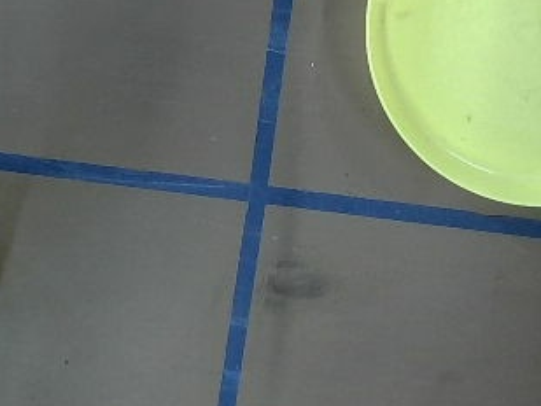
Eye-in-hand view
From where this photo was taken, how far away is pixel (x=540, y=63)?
approximately 43.4 cm
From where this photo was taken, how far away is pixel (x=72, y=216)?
approximately 44.0 cm
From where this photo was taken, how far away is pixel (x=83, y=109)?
approximately 42.8 cm
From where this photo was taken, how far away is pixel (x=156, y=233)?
approximately 44.6 cm
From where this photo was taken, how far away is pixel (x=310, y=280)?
approximately 45.7 cm
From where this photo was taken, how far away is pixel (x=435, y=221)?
approximately 45.4 cm
